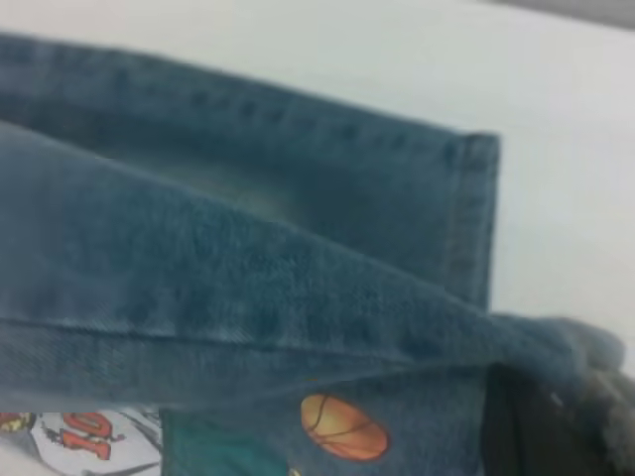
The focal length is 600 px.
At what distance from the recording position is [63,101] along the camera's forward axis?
15.57 inches

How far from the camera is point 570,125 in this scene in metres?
0.369

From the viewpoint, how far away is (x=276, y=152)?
0.367 metres

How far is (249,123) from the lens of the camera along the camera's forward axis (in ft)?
1.243

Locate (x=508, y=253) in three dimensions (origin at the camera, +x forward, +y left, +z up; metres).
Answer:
(0.334, -0.108, -0.005)

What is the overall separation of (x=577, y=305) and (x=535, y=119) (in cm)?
12.1

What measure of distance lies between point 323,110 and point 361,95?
27 mm

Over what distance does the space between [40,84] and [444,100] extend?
26.4cm

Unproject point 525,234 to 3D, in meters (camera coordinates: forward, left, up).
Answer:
(0.337, -0.118, 0.005)

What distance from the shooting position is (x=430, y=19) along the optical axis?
1.356 ft

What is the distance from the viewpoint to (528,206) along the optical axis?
13.58 inches

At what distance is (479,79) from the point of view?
1.277ft

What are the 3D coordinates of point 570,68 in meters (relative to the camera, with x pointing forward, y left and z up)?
(0.390, -0.165, 0.112)

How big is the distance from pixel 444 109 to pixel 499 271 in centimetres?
11.2

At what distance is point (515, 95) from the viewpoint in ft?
1.251

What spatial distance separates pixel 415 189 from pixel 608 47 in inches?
6.75

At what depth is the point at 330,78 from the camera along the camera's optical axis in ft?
1.289

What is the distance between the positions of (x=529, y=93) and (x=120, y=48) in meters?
0.269
